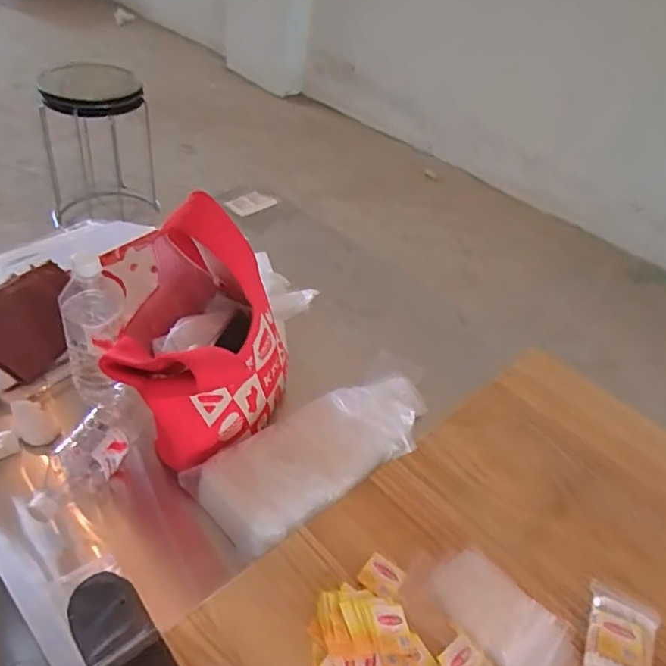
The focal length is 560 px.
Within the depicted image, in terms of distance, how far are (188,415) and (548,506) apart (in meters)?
0.426

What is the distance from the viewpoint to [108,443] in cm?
62.2

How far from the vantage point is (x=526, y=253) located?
1.895 metres

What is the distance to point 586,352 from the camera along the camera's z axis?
1689 millimetres

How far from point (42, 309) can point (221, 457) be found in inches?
13.98

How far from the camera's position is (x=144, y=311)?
68.5cm

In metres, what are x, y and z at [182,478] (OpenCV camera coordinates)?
(-0.178, 0.171, 0.646)

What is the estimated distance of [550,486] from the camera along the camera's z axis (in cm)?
68.0

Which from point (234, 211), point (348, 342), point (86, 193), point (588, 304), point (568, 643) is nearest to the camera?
point (568, 643)

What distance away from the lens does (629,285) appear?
6.261 ft

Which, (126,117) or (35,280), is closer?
(35,280)

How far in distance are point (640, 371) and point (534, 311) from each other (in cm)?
34.3

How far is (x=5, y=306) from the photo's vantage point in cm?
74.4

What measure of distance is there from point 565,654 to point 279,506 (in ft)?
0.993

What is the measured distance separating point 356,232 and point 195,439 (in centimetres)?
135.8

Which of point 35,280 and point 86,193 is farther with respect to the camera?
point 86,193

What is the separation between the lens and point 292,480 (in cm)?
62.3

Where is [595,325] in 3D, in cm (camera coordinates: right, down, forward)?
(79.6, -2.3, 176.3)

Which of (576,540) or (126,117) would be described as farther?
(126,117)

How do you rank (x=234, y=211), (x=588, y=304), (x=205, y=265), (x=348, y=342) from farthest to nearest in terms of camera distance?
(x=588, y=304), (x=234, y=211), (x=348, y=342), (x=205, y=265)

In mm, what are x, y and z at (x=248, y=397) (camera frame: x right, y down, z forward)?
(-106, 79, 682)

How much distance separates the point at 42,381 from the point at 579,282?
1641 millimetres

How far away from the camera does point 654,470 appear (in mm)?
701
